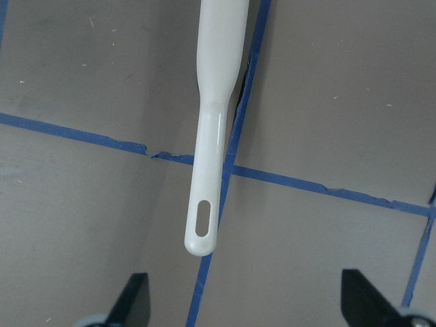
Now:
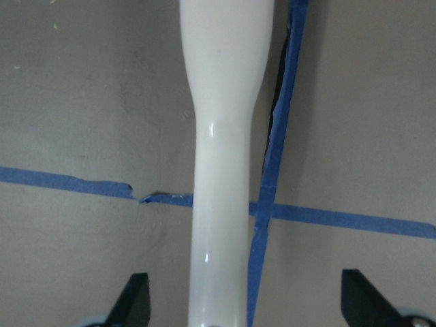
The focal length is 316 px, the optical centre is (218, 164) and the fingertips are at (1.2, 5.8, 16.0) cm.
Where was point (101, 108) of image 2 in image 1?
[134, 96]
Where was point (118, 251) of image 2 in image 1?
[131, 190]
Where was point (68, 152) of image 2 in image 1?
[108, 121]
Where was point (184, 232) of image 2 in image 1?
[176, 179]
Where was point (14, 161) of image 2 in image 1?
[70, 123]
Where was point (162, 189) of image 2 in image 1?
[166, 150]
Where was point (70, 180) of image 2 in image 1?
[106, 139]
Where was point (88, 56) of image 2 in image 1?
[130, 64]
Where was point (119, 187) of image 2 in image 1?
[138, 146]
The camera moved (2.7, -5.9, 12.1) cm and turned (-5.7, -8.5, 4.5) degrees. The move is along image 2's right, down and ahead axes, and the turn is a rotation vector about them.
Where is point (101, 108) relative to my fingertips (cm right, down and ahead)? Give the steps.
Match in image 1: (134, 96)
Lens distortion: small
With the camera's turn undone = (134, 96) rotated by (5.7, 8.5, -4.5) degrees = (175, 70)
Shift in x = 175 - 101 = 74 px
Pixels from centre = 175 - 218 = -43 px
Depth = (focal length × move right - pixels from centre × move ahead) / shift = (316 × 2.7 - (-43) × 12.1) / 74 = (853.2 - (-520.3)) / 74 = 1373.5 / 74 = 18.6 cm
Right of the camera = (x - centre x) × depth / focal length = (101 - 218) × 18.6 / 316 = -6.9 cm
Down from the camera = (y - centre y) × depth / focal length = (108 - 164) × 18.6 / 316 = -3.3 cm
From the fingertips = (right, down, depth) - fingertips = (-6.9, -3.3, 18.6) - (1.2, 5.8, 16.0) = (-8.1, -9.1, 2.6) cm
Between the fingers? no
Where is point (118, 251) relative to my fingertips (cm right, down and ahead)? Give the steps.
Match in image 1: (131, 190)
Lens distortion: small
With the camera's turn undone = (131, 190) rotated by (5.7, 8.5, -4.5) degrees = (181, 163)
Shift in y = 163 - 251 = -88 px
Pixels from centre = 163 - 164 = -1 px
Depth = (focal length × move down - pixels from centre × move ahead) / shift = (316 × (-5.9) - (-1) × 12.1) / (-88) = (-1864.4 - (-12.1)) / (-88) = -1852.3 / (-88) = 21.0 cm
Right of the camera = (x - centre x) × depth / focal length = (118 - 218) × 21.0 / 316 = -6.6 cm
Down from the camera = (y - centre y) × depth / focal length = (251 - 164) × 21.0 / 316 = 5.8 cm
From the fingertips = (right, down, depth) - fingertips = (-6.6, 5.8, 21.0) - (1.2, 5.8, 16.0) = (-7.8, 0.0, 5.0) cm
Between the fingers? no
